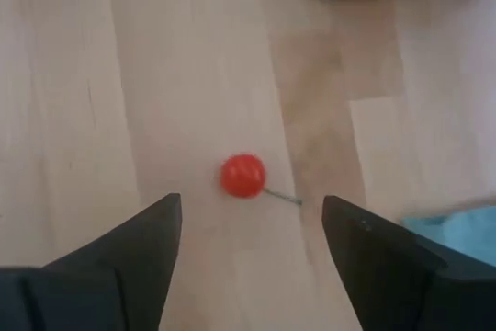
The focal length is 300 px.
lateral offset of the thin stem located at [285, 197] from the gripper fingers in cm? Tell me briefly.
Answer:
About 2.7 cm right, I think.
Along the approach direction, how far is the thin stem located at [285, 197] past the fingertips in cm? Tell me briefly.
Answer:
6.9 cm more.
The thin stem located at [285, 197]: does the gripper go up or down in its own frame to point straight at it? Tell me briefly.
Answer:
It's down in the gripper's frame.
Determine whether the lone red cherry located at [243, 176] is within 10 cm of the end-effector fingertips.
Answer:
yep
